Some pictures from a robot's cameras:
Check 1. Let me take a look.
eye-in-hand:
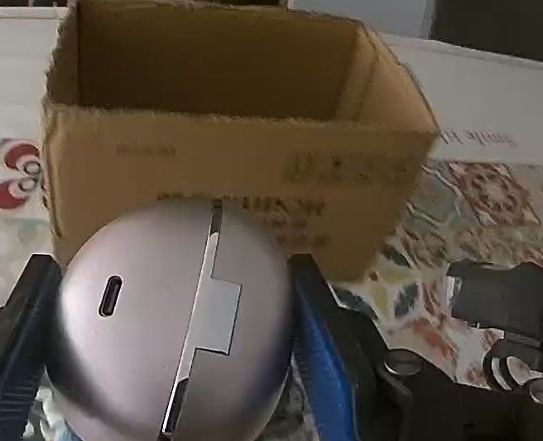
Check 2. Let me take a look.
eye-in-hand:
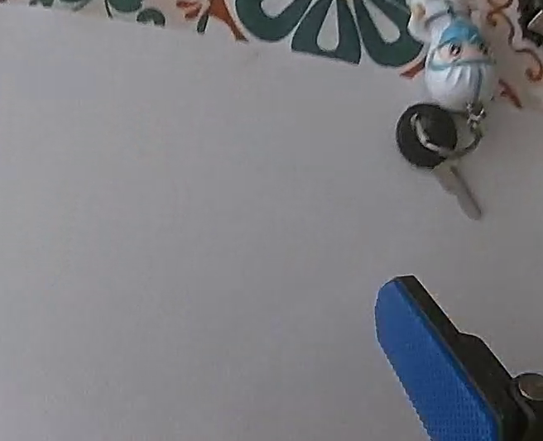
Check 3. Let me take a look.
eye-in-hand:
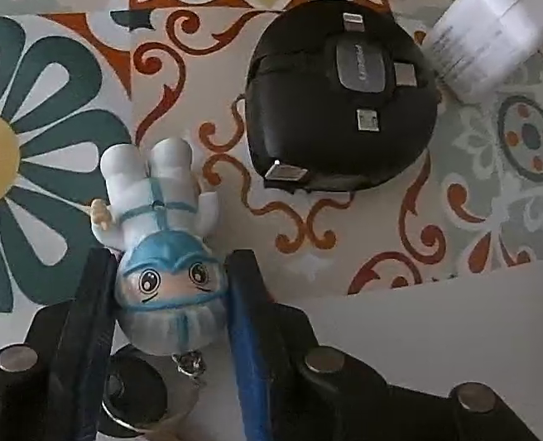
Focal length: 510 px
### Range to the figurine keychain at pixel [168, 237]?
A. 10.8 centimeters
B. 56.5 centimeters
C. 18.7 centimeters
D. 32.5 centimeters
A

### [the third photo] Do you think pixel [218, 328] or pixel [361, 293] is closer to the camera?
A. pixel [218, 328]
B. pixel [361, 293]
A

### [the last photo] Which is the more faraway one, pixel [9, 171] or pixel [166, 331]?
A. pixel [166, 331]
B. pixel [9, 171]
B

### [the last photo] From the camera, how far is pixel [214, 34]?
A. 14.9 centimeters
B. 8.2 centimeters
A

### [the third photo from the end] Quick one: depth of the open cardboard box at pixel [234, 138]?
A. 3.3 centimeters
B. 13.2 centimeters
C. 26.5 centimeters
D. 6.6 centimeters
C

